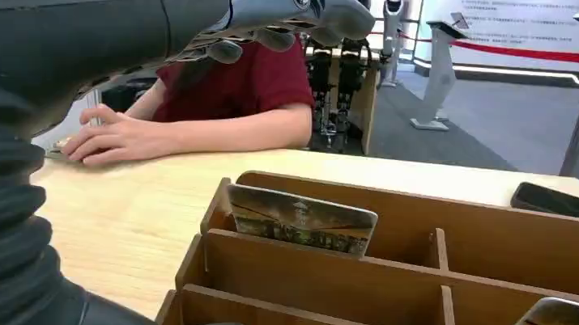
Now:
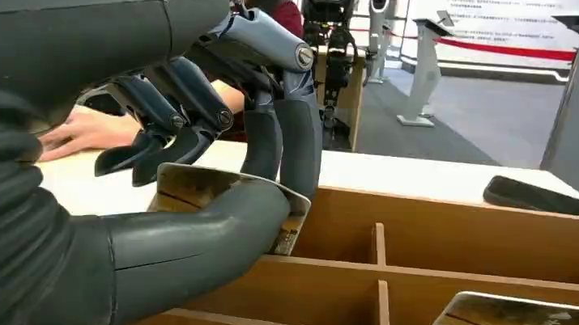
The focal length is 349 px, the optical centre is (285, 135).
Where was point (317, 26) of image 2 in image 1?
[330, 29]
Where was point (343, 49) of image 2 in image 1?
[357, 52]
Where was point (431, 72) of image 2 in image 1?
[445, 75]
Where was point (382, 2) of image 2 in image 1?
[397, 4]
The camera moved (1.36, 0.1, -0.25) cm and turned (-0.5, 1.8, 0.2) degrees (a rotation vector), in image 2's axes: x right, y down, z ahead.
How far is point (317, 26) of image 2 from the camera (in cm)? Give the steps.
Same point in image 1: (330, 29)
Lens distortion: small
With the camera's turn undone = (330, 29) rotated by (0.5, -1.8, -0.2) degrees = (319, 26)
Shift in x = 319 - 317 = 2 px, too small to triangulate
Depth by eye ≈ 211.0 cm
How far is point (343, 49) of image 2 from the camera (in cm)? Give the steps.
Same point in image 1: (357, 52)
Lens distortion: small
With the camera's turn undone = (357, 52) rotated by (0.5, -1.8, -0.2) degrees = (345, 49)
Shift in x = 345 - 343 = 2 px, too small to triangulate
Depth by eye ≈ 205.9 cm
